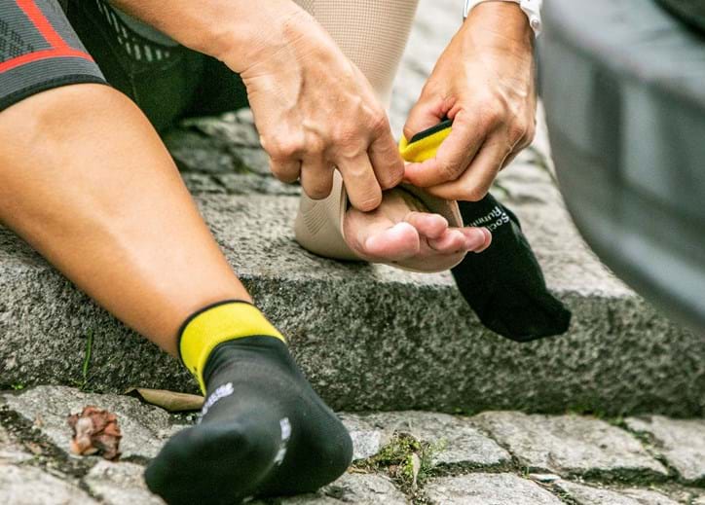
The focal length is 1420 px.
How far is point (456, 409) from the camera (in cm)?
111.9
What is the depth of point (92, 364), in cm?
98.6
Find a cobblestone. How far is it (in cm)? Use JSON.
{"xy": [571, 445], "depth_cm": 107.9}
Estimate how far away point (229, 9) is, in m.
0.94
